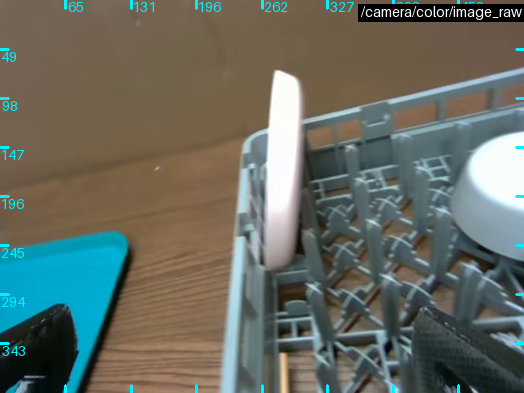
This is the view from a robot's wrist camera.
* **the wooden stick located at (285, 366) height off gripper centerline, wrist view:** down: 187 millimetres
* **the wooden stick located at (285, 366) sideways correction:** right: 36 millimetres
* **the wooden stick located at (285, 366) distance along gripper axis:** 141 millimetres
